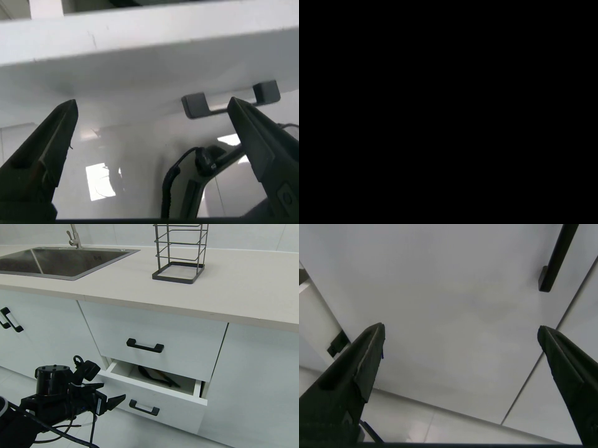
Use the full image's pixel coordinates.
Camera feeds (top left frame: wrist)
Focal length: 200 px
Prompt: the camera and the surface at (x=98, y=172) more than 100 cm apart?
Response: no

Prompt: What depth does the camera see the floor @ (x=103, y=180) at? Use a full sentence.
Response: From the viewpoint of this photo, the floor @ (x=103, y=180) is 59.0 cm away.

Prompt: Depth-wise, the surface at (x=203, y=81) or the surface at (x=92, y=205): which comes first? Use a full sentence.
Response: In the depth comparison of the surface at (x=203, y=81) and the surface at (x=92, y=205), the closer one is the surface at (x=203, y=81).

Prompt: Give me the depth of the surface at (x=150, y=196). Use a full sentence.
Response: The camera is separated from the surface at (x=150, y=196) by 60.6 cm.

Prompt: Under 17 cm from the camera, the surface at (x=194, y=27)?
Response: yes

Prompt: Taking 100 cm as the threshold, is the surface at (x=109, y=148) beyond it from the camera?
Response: no

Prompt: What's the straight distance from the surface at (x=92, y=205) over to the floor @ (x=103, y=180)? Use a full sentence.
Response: The straight-line distance between the surface at (x=92, y=205) and the floor @ (x=103, y=180) is 8.1 cm.

